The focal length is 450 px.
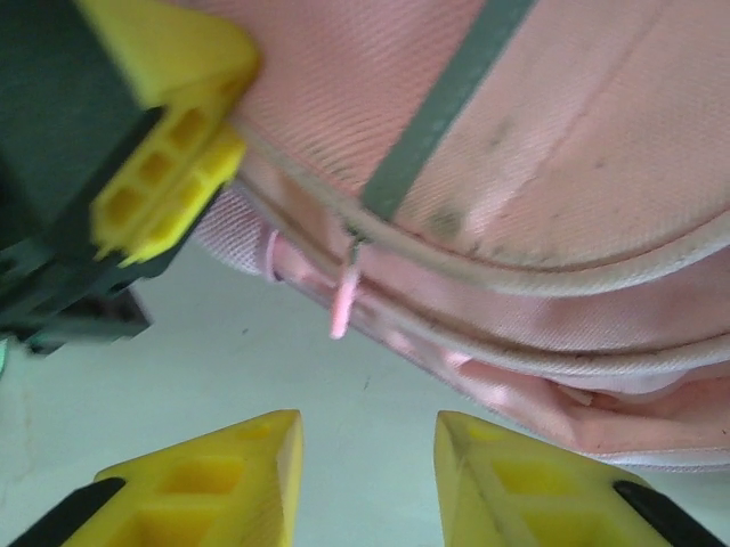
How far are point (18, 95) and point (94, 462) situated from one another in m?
0.354

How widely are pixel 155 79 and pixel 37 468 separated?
0.438 metres

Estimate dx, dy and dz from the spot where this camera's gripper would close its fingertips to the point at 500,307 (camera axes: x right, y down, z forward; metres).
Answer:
(0.034, -0.025, 0.020)

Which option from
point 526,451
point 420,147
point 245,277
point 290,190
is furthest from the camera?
point 245,277

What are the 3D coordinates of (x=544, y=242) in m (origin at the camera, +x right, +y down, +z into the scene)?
(0.036, -0.006, 0.087)

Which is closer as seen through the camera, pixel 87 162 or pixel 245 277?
pixel 87 162

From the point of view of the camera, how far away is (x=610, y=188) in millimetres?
84

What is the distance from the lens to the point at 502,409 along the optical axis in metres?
0.148

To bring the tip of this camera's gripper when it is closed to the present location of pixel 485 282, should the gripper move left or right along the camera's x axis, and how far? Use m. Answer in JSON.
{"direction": "right", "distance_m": 0.024}

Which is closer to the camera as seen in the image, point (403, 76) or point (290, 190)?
point (403, 76)

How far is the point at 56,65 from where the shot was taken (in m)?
0.089

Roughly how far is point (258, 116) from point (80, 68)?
0.038 meters

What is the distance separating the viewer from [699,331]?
0.101 meters

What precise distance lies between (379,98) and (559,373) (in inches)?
3.20

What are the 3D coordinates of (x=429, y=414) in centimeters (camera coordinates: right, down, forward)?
(3.3, 7.1, 22.5)

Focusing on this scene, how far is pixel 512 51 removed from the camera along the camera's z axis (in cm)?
8.6

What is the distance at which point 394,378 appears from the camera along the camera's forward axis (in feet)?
0.768

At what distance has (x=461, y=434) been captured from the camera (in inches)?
3.10

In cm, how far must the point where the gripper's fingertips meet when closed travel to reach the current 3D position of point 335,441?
16.8

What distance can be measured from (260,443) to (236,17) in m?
0.106

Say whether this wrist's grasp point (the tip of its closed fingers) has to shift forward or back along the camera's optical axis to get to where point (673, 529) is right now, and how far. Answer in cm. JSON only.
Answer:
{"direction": "back", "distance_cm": 4.0}

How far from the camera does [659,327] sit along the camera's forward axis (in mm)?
104

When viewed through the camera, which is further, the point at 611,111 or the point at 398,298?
the point at 398,298

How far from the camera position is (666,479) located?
0.178m

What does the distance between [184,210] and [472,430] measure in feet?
0.300

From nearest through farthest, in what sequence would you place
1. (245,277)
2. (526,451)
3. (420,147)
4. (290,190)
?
(526,451) → (420,147) → (290,190) → (245,277)

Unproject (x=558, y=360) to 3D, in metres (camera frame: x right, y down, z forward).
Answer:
(0.050, 0.022, 0.114)
